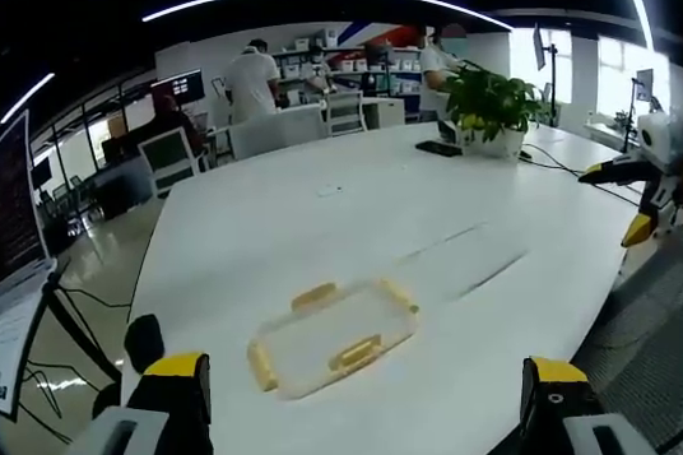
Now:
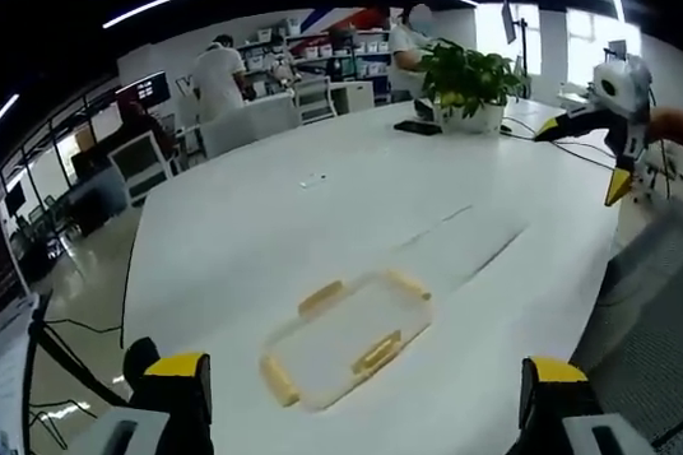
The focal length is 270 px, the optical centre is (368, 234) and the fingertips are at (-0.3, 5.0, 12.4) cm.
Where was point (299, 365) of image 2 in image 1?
[283, 356]
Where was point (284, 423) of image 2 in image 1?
[263, 408]
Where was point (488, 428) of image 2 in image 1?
[467, 433]
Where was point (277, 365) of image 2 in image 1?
[263, 353]
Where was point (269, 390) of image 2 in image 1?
[253, 375]
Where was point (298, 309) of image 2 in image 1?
[292, 304]
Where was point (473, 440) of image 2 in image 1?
[449, 443]
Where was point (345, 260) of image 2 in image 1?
[344, 266]
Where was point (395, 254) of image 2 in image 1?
[397, 265]
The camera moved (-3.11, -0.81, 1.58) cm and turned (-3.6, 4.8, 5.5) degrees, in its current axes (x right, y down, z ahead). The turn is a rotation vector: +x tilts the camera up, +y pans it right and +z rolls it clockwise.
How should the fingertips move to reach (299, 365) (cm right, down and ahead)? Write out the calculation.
In image 1: (283, 356)
Lens distortion: significant, but it mostly cancels in the depth
With the camera's turn undone = (283, 356) rotated by (3.6, -4.8, -5.5) degrees = (272, 348)
Shift in x = 272 - 299 = -27 px
Pixels from centre = 272 - 368 = -96 px
Depth = (focal length * move right - pixels from centre * move ahead) / shift = (270 * (-3.11) - (-96) * 1.58) / (-27) = (-839.7 - (-151.68)) / (-27) = -688.02 / (-27) = 25.5 cm
Right of the camera: about -7.3 cm
Down from the camera: about 13.8 cm
From the fingertips = (right, down, depth) - fingertips = (-7.3, 13.8, 25.5) - (-0.3, 5.0, 12.4) = (-7.0, 8.8, 13.1) cm
Between the fingers? no
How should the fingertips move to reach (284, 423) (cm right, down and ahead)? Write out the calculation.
In image 1: (263, 408)
Lens distortion: too large to triangulate
Depth by eye: about 20.0 cm
Right of the camera: about -7.9 cm
Down from the camera: about 17.8 cm
From the fingertips = (right, down, depth) - fingertips = (-7.9, 17.8, 20.0) - (-0.3, 5.0, 12.4) = (-7.6, 12.8, 7.6) cm
Between the fingers? no
